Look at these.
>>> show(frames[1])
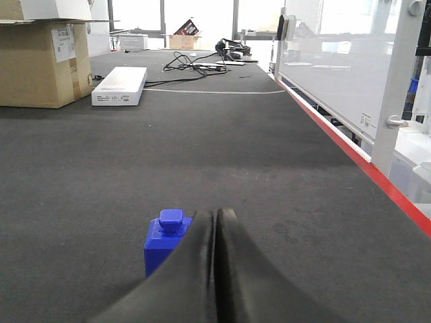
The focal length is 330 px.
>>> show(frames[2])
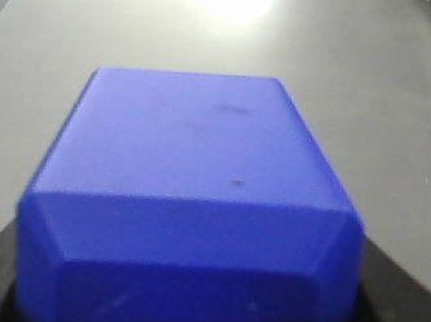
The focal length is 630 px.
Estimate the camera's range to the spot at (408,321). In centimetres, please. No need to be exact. 9 cm
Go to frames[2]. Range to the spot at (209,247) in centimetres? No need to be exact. 8 cm
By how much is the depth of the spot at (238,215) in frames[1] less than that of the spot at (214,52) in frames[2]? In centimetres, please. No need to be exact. 155 cm
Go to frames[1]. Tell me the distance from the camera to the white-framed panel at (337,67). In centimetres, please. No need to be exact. 92 cm
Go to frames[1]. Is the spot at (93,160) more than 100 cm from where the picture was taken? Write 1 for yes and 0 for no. 0
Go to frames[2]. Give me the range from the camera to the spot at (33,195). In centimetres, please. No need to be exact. 8 cm
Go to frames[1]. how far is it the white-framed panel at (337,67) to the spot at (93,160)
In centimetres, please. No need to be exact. 67 cm
